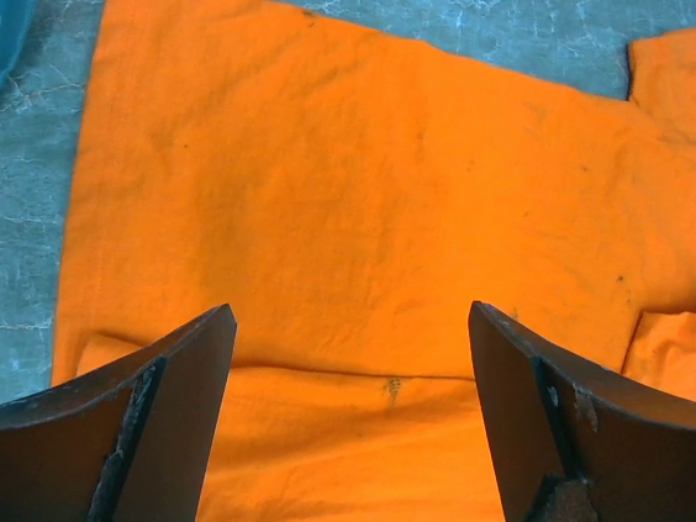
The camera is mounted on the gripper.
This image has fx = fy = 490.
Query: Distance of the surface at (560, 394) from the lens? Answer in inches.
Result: 3.3 in
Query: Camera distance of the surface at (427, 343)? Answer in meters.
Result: 0.316 m
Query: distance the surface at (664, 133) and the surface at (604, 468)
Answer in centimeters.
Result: 39.7 cm
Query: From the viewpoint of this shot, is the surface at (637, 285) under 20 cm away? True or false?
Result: false
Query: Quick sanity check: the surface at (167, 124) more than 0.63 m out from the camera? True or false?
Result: false
